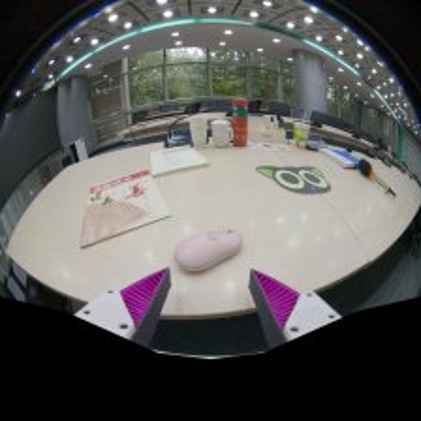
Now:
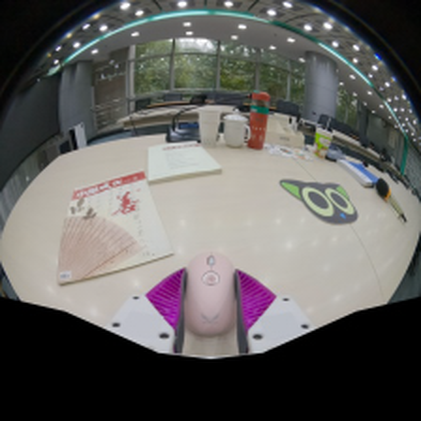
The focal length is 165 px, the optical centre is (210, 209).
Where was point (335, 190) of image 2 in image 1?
[309, 171]
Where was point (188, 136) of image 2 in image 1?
[183, 141]
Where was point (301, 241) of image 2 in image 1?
[269, 204]
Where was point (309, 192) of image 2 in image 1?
[282, 173]
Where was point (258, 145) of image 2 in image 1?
[242, 143]
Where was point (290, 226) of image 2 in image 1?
[260, 195]
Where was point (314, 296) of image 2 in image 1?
[280, 239]
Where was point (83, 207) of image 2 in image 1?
[101, 197]
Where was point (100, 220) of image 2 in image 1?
[116, 203]
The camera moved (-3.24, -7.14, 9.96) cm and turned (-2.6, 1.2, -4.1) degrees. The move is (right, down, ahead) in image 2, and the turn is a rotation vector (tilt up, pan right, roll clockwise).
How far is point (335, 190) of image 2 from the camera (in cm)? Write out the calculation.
Match in image 1: (309, 171)
Lens distortion: too large to triangulate
Depth ~ 38.1 cm
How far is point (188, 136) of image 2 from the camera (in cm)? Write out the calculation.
Match in image 1: (183, 141)
Lens distortion: too large to triangulate
Depth ~ 58.7 cm
